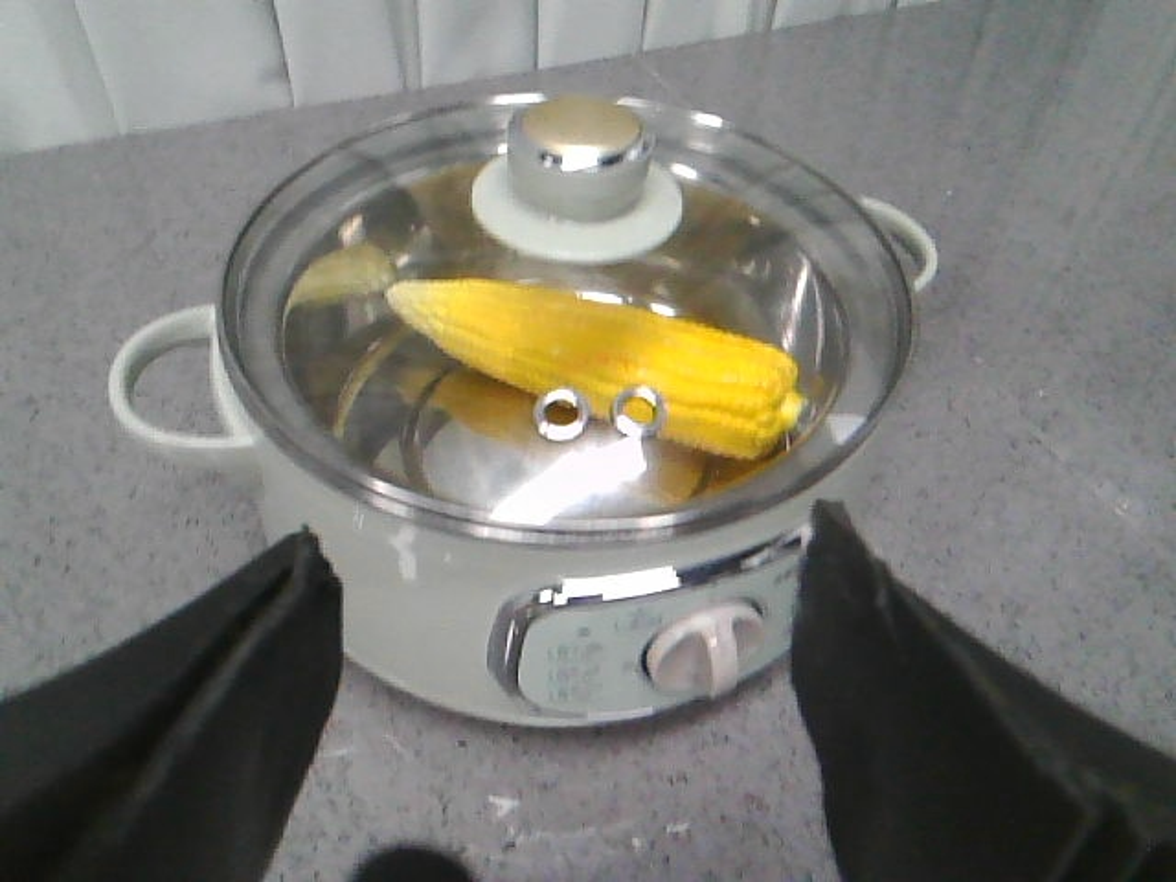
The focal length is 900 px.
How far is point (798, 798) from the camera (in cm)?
32.8
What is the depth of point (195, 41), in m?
0.595
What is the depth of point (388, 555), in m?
0.260
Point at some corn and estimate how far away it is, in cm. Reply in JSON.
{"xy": [724, 384], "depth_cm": 34.6}
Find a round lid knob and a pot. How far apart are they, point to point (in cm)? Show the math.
Round lid knob: pixel (577, 147), depth: about 26.9 cm
Pot: pixel (554, 561), depth: about 24.5 cm
Difference in the image plane: about 11.9 cm
Depth difference = 26.9 - 24.5 = 2.4 cm
Total distance = sqrt(difference in the image plane^2 + depth difference^2) = sqrt(11.9^2 + 2.4^2) = 12.1 cm
